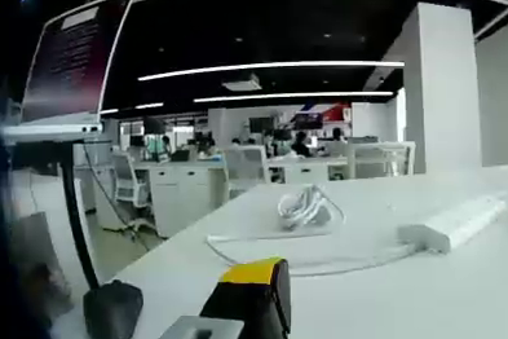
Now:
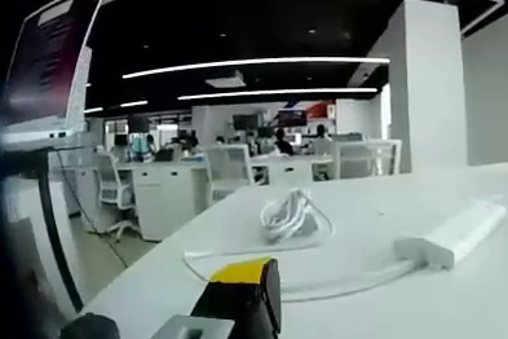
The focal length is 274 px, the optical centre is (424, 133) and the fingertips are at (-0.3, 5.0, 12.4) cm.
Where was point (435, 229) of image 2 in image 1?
[433, 217]
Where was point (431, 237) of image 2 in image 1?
[430, 224]
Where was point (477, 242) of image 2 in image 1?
[477, 231]
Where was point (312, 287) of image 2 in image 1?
[321, 264]
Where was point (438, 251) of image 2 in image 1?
[437, 236]
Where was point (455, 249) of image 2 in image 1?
[451, 235]
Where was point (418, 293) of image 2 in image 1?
[416, 270]
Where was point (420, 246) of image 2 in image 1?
[421, 232]
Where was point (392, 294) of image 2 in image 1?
[394, 273]
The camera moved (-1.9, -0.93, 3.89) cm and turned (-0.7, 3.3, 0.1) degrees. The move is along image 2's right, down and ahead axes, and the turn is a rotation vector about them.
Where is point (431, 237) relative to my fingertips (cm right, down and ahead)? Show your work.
In image 1: (430, 224)
Lens distortion: too large to triangulate
Estimated depth: about 32.1 cm
Right of the camera: about 0.8 cm
Down from the camera: about 12.7 cm
Offset = (right, down, depth) - fingertips = (0.8, 12.7, 32.1) - (-0.3, 5.0, 12.4) = (1.1, 7.7, 19.7) cm
If I closed now, would that point be between the fingertips? no
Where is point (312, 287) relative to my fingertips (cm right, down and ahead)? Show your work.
In image 1: (321, 264)
Lens distortion: too large to triangulate
Estimated depth: about 23.9 cm
Right of the camera: about -11.9 cm
Down from the camera: about 16.3 cm
Offset = (right, down, depth) - fingertips = (-11.9, 16.3, 23.9) - (-0.3, 5.0, 12.4) = (-11.6, 11.3, 11.5) cm
If I closed now, would that point be between the fingertips? no
